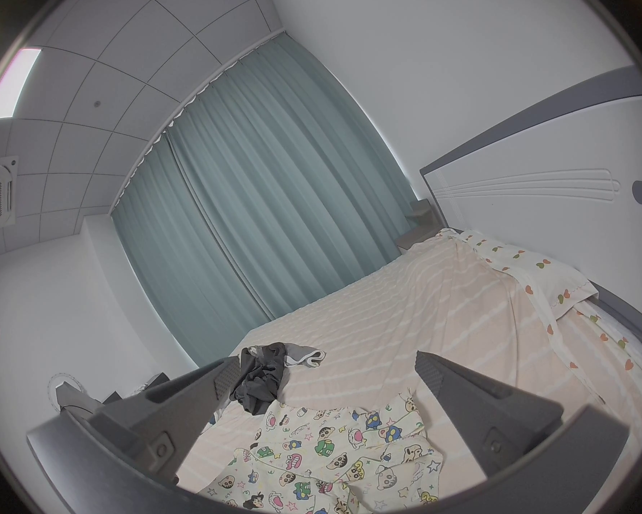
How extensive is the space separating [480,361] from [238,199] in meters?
1.893

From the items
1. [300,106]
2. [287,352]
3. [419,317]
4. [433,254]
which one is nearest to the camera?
[419,317]

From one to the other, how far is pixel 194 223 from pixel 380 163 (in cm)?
187.1

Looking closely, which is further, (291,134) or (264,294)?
(264,294)

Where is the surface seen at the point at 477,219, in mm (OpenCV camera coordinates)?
(719, -179, 695)

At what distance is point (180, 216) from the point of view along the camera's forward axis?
1710 mm

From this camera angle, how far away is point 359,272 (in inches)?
64.11

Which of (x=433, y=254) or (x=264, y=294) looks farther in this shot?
(x=264, y=294)

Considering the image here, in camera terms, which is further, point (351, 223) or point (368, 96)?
point (351, 223)

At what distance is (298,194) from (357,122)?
80.2 cm

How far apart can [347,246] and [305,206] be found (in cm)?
49.0

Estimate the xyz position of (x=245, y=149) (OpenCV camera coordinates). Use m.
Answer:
(-0.694, -0.988, 1.517)

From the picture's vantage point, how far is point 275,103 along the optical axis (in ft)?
4.575

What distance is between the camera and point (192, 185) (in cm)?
162.5

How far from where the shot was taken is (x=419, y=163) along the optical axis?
41.05 inches

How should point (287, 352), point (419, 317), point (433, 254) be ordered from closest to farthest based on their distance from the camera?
point (419, 317) → point (433, 254) → point (287, 352)

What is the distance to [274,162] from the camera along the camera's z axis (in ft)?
4.970

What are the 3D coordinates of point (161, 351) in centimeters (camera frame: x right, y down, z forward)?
(-210.5, 122.1, 181.6)

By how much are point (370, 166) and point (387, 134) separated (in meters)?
0.300

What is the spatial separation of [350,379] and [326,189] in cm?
138.1

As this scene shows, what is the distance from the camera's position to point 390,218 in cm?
155.6

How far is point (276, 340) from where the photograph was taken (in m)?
1.172

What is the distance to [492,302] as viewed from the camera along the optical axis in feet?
1.098
